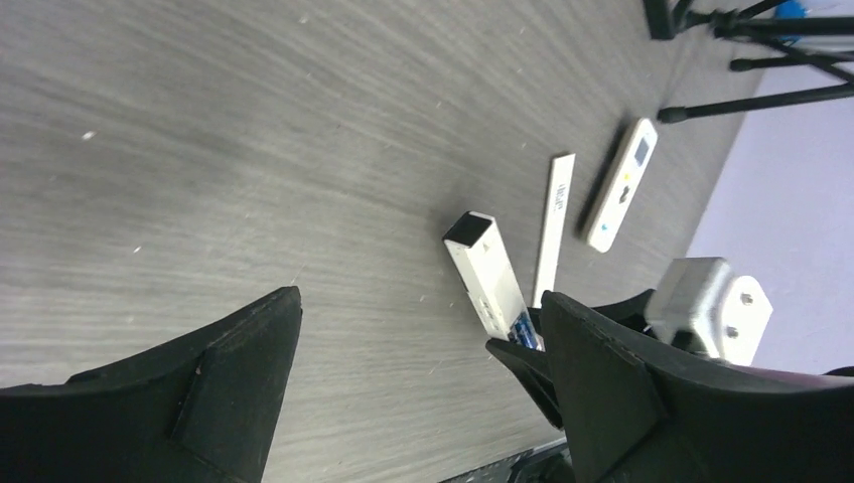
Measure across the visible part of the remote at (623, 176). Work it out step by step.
True span: about 13.2 cm
Opposite edges: (593, 246), (648, 120)
Span in the image = sqrt((648 - 593)^2 + (246 - 120)^2) = 137 px
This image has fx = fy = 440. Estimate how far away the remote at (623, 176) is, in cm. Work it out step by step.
Depth = focal length * true span / span in the image = 440 * 13.2 / 137 = 42.4 cm
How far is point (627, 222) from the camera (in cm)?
52.2
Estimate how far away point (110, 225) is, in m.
0.16
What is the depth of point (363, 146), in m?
0.23
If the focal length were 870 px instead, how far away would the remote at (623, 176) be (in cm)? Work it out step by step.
Depth = focal length * true span / span in the image = 870 * 13.2 / 137 = 83.8 cm
